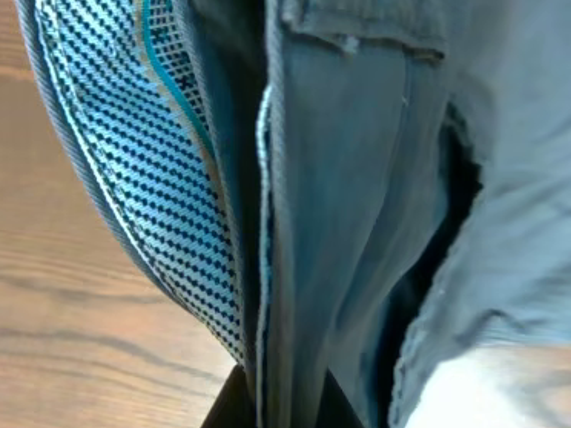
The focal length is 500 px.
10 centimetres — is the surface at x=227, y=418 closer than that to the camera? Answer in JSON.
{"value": true}
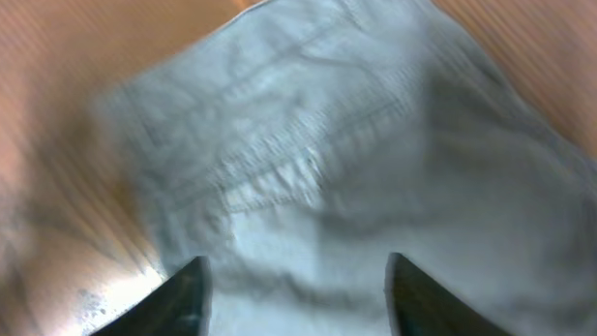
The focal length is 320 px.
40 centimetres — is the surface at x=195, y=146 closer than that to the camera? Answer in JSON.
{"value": true}
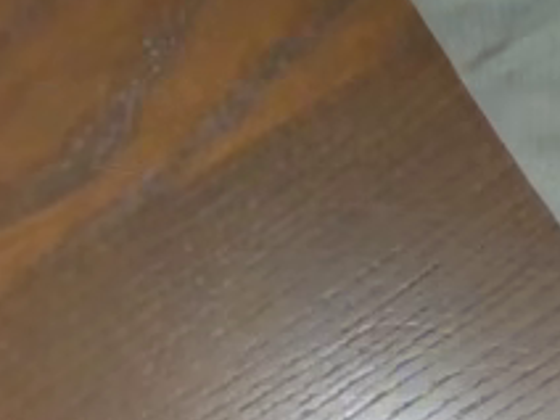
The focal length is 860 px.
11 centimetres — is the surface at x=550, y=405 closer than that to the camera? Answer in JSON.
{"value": false}
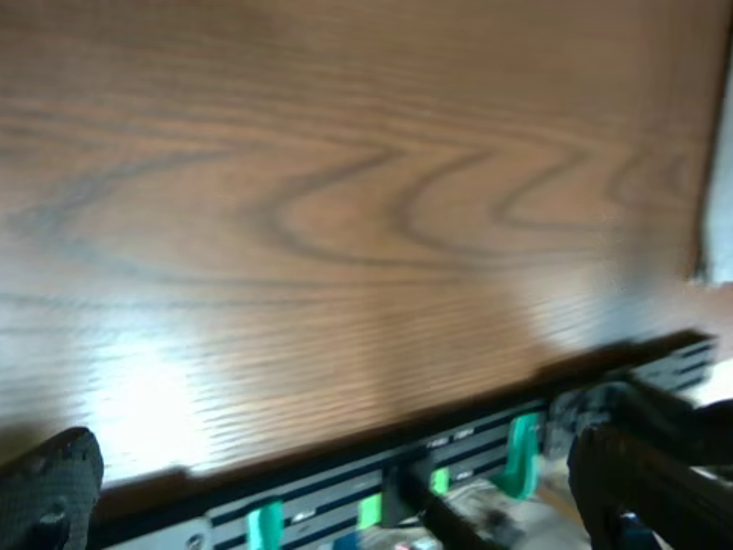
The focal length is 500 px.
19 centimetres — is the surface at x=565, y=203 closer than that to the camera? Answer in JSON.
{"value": false}
